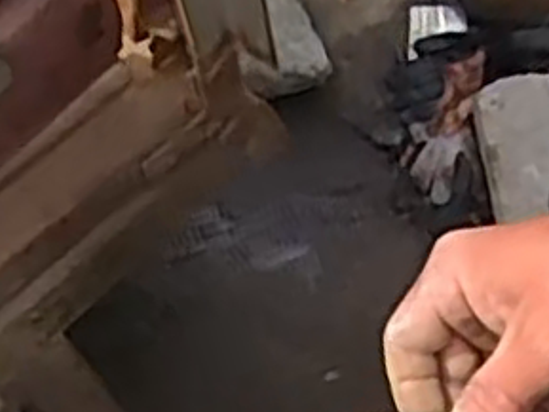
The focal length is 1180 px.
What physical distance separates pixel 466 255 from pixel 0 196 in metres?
0.472

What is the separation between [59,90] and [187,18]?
94 millimetres

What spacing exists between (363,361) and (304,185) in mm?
257

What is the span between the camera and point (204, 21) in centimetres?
78.2

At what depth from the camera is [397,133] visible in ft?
5.284

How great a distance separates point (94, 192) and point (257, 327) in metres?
0.671

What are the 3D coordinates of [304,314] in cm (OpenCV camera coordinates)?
(3.9, 14.1, 151.9)

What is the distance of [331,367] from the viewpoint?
4.915ft

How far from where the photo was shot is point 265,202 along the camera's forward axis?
1.588m

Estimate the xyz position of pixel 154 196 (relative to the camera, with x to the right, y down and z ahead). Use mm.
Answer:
(-93, -7, 921)

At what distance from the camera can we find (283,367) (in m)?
1.487

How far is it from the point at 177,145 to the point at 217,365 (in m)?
0.636

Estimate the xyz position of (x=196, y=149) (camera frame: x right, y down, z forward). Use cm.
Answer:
(-6.0, -4.3, 91.3)

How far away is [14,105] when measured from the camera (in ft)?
2.343

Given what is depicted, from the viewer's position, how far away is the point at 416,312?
1.605 feet

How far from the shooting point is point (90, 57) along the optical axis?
2.503 ft

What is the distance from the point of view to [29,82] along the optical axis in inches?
28.03

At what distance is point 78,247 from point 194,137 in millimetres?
121
